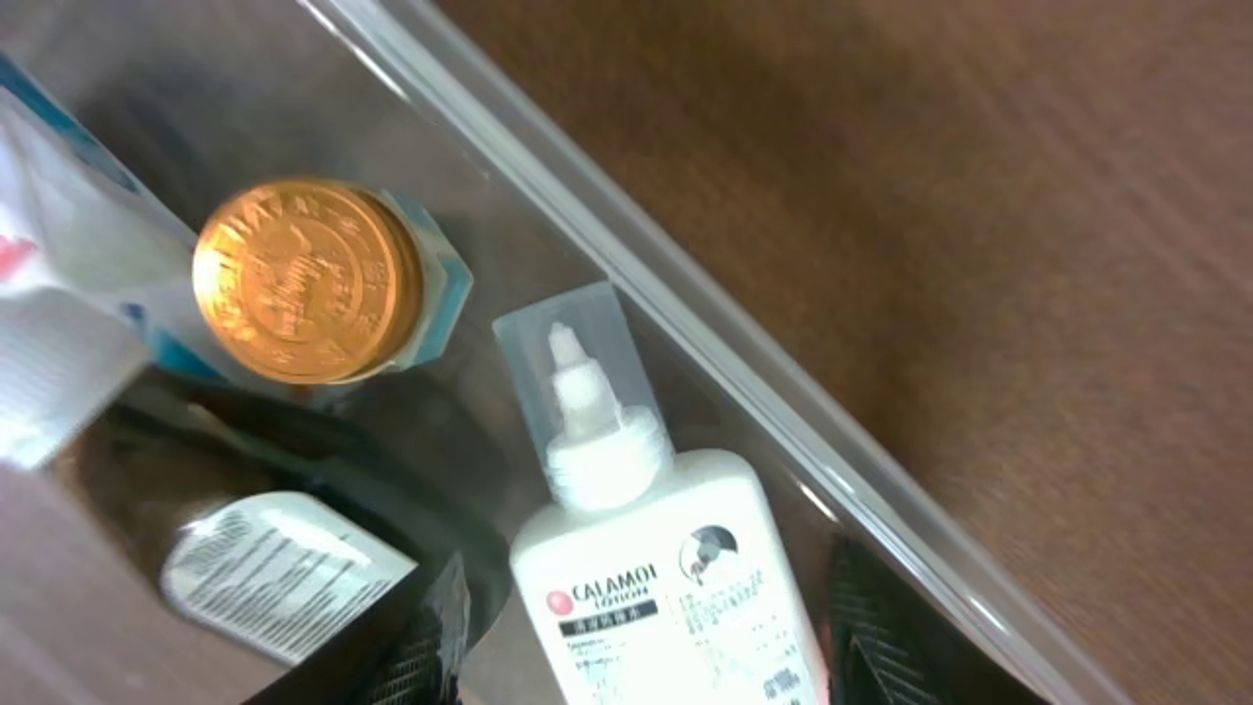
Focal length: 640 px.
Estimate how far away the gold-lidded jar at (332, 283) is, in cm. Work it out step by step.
Physical size ≈ 3.8 cm
Endpoints: (332, 181), (332, 386)
Apparent size = 386 - 181 = 205 px
Distance = focal length × physical size / apparent size = 640 × 3.8 / 205 = 11.9 cm
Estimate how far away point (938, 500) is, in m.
0.17
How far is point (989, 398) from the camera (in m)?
0.17
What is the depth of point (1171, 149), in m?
0.17
